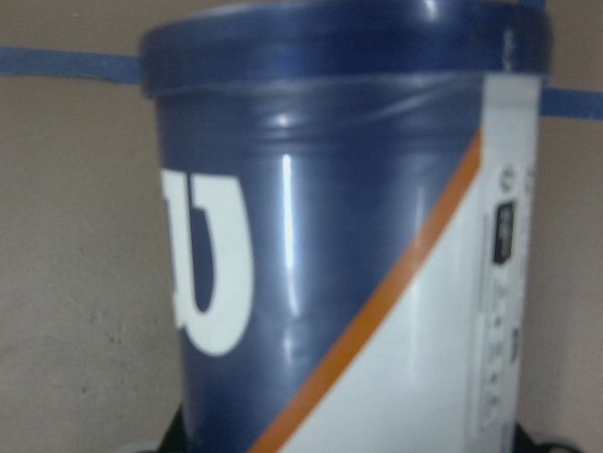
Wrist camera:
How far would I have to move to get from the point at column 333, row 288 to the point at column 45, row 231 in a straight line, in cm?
Around 13.9 cm, point to point.
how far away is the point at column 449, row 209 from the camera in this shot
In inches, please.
That's 3.4 in.
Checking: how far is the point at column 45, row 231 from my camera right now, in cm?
It's roughly 18.0 cm from the lens.
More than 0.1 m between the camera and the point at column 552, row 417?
yes
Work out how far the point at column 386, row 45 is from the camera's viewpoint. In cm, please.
The point at column 386, row 45 sits about 7.8 cm away.
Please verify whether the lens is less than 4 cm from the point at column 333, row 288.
no
